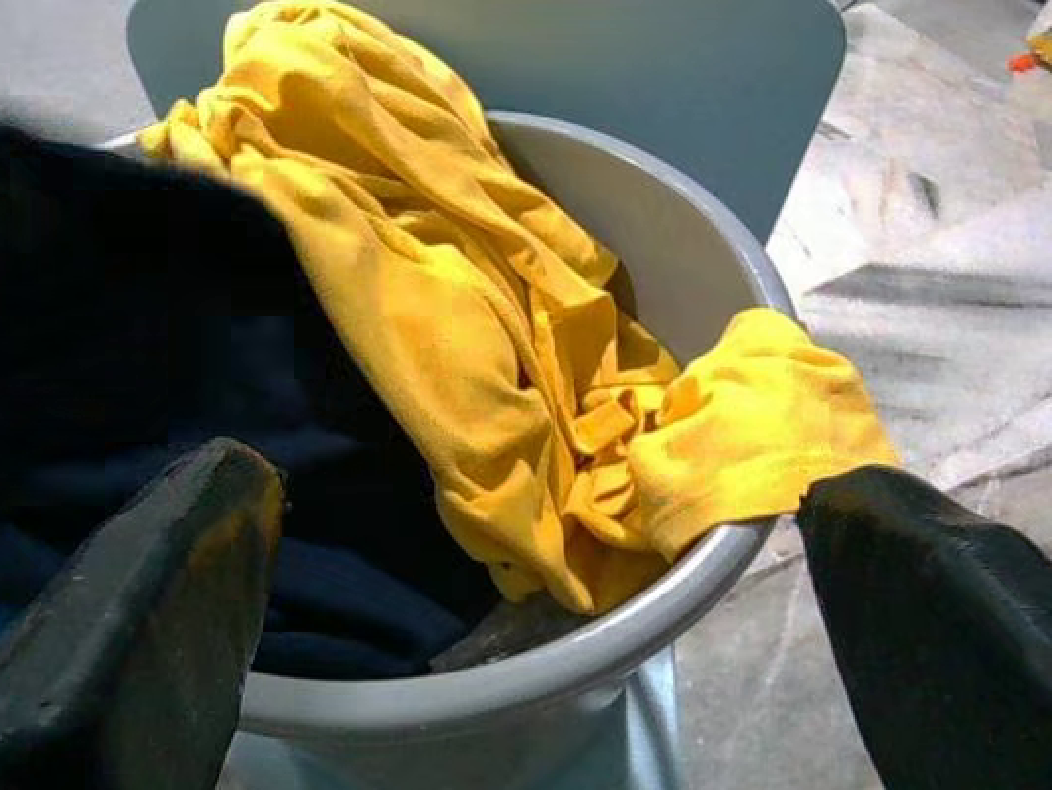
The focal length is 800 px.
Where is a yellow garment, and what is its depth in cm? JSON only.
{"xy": [583, 463], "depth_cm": 36.3}
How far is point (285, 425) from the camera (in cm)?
25.9
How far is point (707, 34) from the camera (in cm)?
39.6
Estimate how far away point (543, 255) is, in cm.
37.2
